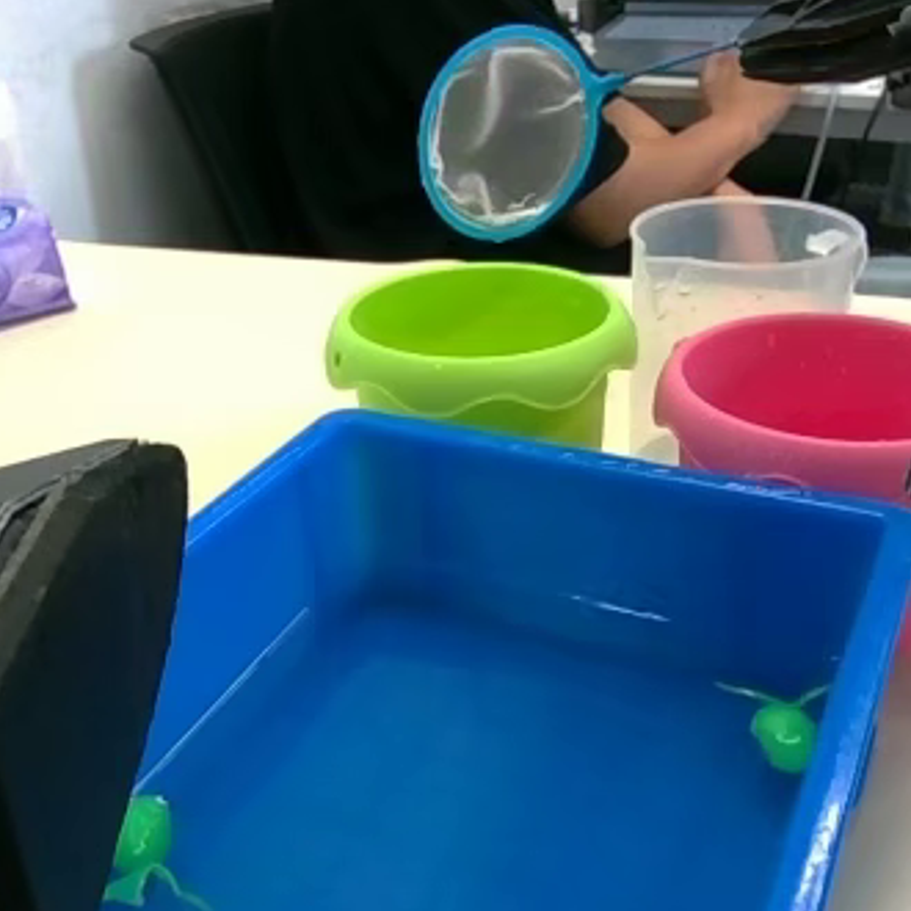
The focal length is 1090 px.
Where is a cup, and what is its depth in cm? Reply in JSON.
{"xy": [495, 371], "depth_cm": 37.6}
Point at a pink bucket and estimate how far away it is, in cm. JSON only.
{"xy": [801, 398], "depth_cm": 41.4}
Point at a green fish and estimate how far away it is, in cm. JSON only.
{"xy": [144, 840], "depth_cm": 27.2}
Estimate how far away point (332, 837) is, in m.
0.304
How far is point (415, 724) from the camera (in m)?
0.343
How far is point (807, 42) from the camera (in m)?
0.379
